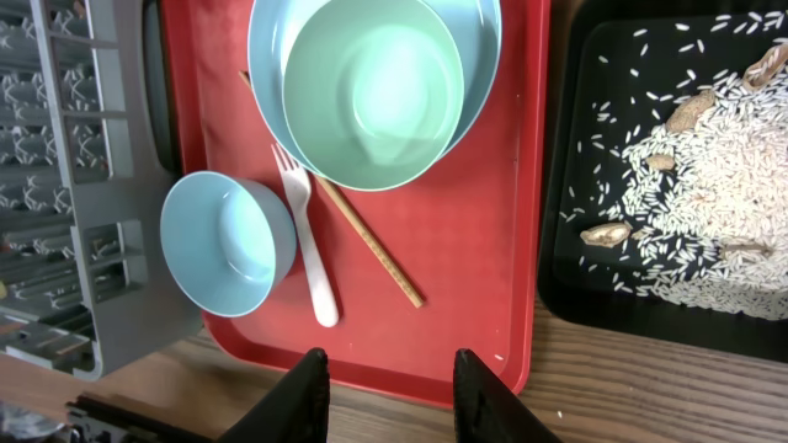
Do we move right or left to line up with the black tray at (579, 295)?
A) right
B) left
A
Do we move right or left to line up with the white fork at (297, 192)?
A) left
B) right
A
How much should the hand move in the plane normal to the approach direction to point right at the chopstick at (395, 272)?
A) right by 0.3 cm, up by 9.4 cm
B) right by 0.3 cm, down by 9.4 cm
B
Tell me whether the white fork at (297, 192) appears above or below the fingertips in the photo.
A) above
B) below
A
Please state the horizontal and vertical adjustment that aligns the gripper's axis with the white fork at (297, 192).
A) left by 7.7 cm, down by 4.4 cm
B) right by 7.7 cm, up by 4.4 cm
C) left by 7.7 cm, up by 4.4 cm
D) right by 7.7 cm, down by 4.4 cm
A
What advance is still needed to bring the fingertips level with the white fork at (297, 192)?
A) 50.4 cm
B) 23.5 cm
B
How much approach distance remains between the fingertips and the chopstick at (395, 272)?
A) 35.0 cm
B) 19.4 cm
B
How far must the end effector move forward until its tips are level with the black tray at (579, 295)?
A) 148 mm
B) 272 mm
A
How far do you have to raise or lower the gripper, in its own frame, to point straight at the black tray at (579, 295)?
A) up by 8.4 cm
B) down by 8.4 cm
B
